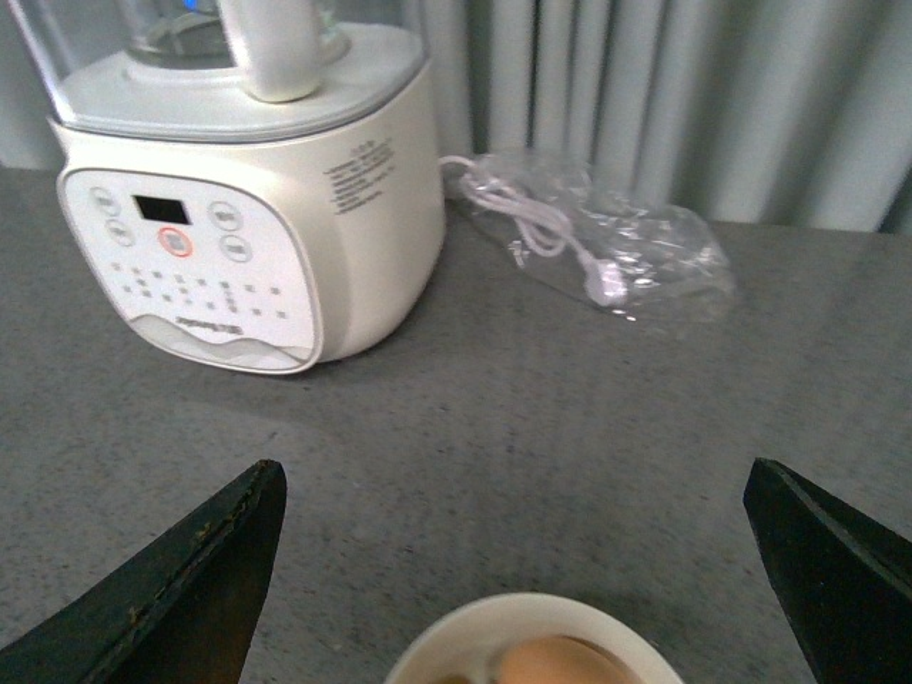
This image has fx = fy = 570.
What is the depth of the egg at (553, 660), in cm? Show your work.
Actual size: about 4.1 cm
Endpoints: (500, 660), (610, 660)
Apparent size = 610 - 500 = 110 px
Depth = focal length * actual size / apparent size = 570 * 4.1 / 110 = 21.2 cm
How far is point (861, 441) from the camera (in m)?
0.333
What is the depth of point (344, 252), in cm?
31.6
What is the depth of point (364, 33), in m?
0.379
